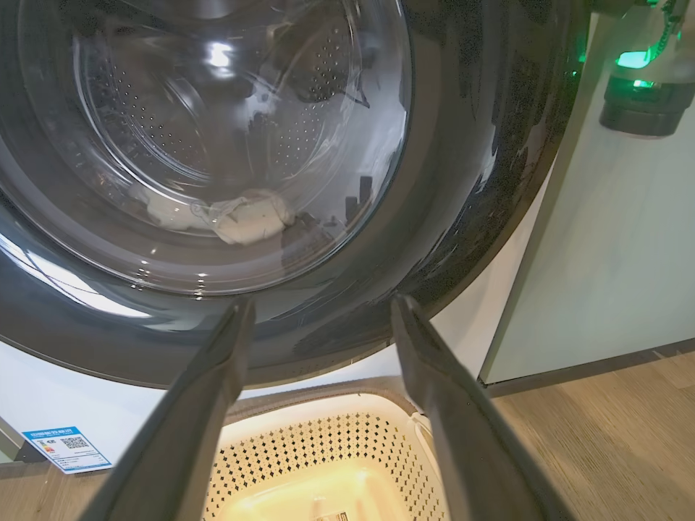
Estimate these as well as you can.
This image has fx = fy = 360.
From this vantage point, how far off is the spot at pixel (574, 376)? In cm, please. Roughly is fine. Answer in a sentence.
Answer:
In camera coordinates, the spot at pixel (574, 376) has a depth of 63cm.
Between the spot at pixel (474, 108) and the spot at pixel (523, 276), how far is it? In cm, please. Roughly is fine. Answer in a sentence.
Answer:
The estimated distance from the spot at pixel (474, 108) to the spot at pixel (523, 276) is 23cm.
I'm trying to figure out if the spot at pixel (586, 405) or the spot at pixel (644, 161) is closer to the camera. Which? Answer in a sentence.
Answer:
Between the spot at pixel (644, 161) and the spot at pixel (586, 405), the nearer to the camera turns out to be the spot at pixel (644, 161).
So how far away from us is the spot at pixel (523, 276) in this picture? In cm, please. Roughly is fine. Answer in a sentence.
Answer:
Measured from the camera, the spot at pixel (523, 276) is 40cm away.
